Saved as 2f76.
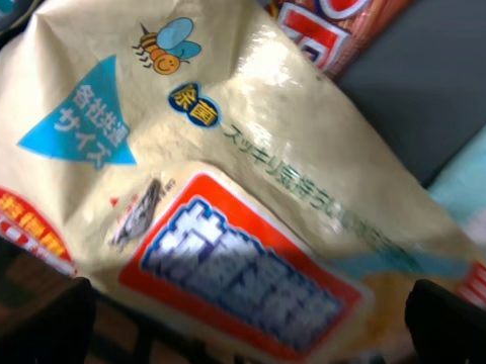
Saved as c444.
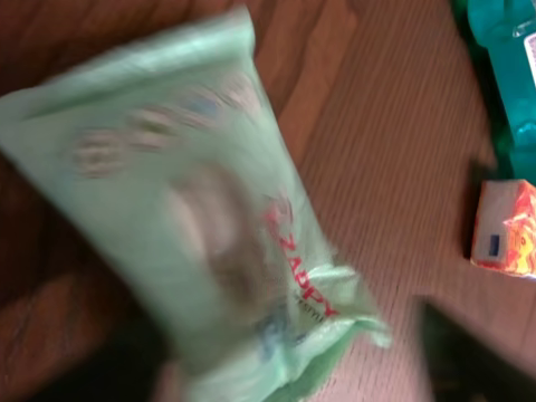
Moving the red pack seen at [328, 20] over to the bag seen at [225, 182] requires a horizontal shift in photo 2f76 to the left.
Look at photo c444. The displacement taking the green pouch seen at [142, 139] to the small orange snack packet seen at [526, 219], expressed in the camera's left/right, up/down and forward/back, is 6.9 inches right, 1.1 inches down and 3.8 inches forward.
